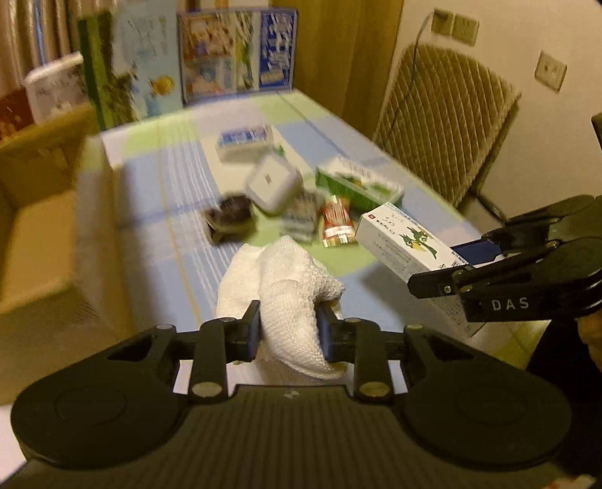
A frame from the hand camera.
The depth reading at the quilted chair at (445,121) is 737 millimeters.
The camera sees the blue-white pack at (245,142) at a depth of 402 millimeters.
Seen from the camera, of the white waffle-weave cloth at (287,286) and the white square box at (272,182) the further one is the white square box.
